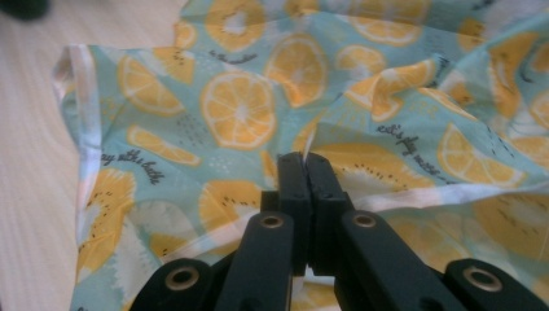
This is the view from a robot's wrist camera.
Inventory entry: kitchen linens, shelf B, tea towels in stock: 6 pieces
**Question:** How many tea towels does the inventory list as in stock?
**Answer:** The inventory lists 6 pieces in stock.

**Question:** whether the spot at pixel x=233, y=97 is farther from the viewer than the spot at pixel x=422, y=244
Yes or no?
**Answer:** Yes

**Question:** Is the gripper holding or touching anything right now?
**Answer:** Yes, its closed jaws appear to be pinching a fold of the printed fabric.

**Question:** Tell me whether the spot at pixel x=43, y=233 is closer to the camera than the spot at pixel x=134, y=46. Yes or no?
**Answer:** Yes

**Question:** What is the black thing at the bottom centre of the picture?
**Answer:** A two-jawed gripper

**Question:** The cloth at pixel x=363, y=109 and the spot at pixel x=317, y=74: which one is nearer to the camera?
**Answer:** The cloth at pixel x=363, y=109 is closest.

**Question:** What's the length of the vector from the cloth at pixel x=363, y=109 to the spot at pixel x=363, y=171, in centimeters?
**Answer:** Best guess: 3.8 cm.

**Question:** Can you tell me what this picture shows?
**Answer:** A black two-jawed gripper reaches over a crumpled light blue-green cloth printed with yellow citrus fruit, lying on a pale wooden surface.

